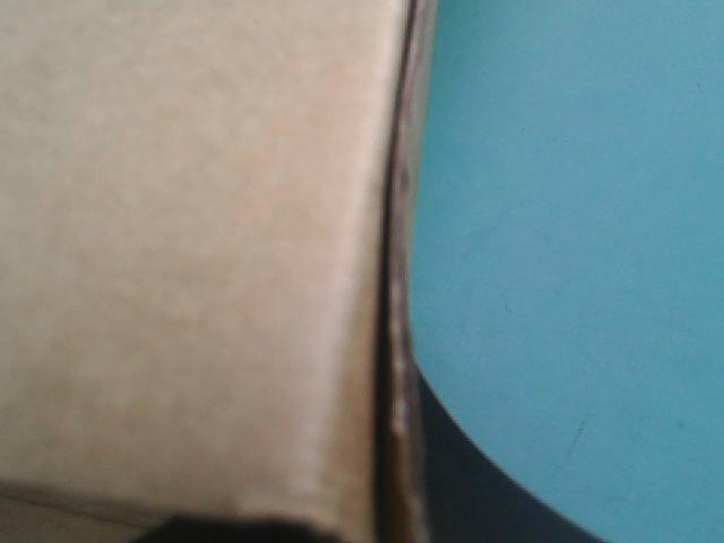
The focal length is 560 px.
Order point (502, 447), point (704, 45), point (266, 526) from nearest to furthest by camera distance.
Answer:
point (266, 526)
point (502, 447)
point (704, 45)

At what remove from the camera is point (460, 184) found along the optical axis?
265mm

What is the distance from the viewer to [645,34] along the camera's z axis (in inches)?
11.40

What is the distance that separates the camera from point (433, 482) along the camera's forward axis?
0.074 m

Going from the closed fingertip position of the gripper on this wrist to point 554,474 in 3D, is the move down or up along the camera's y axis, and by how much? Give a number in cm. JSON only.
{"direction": "down", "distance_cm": 5.2}

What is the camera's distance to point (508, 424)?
21.7cm

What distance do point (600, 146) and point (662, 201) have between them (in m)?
0.038

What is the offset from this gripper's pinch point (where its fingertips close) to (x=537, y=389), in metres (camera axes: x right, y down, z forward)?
(0.068, 0.025, 0.099)

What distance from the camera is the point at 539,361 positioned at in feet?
0.741

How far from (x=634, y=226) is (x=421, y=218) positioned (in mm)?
93

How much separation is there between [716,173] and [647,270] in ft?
0.198

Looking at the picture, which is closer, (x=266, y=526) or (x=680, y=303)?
(x=266, y=526)

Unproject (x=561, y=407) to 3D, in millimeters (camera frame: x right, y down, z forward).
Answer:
(78, 63, 218)

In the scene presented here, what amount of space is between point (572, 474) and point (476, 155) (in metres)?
0.144

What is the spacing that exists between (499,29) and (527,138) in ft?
0.227

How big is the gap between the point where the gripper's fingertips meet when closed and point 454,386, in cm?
11.2

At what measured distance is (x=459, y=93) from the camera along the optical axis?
0.941 ft

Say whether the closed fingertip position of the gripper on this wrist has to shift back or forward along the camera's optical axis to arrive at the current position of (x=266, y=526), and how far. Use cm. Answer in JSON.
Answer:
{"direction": "back", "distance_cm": 6.0}

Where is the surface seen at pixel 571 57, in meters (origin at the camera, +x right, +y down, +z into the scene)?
(0.108, -0.096, 0.289)

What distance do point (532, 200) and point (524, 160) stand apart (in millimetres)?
22

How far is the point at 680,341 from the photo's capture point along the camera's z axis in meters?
0.224

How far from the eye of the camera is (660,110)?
0.888 ft

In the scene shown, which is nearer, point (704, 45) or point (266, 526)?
point (266, 526)

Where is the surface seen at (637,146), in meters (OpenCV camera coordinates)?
(0.129, -0.046, 0.264)

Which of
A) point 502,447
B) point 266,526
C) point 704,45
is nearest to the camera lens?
point 266,526

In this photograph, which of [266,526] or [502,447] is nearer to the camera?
[266,526]

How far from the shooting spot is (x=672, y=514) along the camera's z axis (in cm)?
19.8
